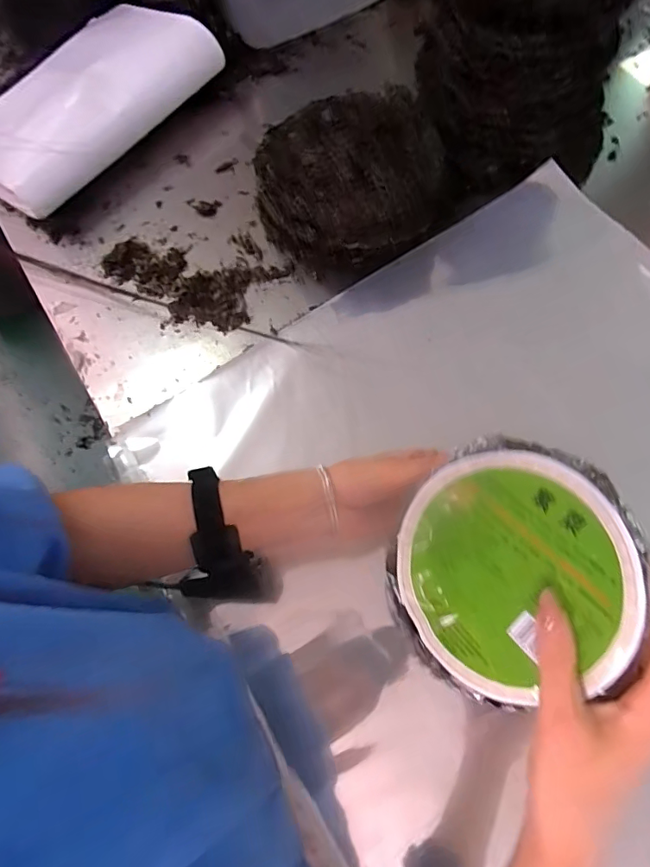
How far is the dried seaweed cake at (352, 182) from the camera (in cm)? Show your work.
Edges: (255, 182), (449, 184)
True size: about 22.7 cm
Size in the image = sqrt((449 - 255)^2 + (184 - 182)^2) = 194 px
Focal length: about 490 px
Distance = focal length * true size / size in the image = 490 * 22.7 / 194 = 57.3 cm
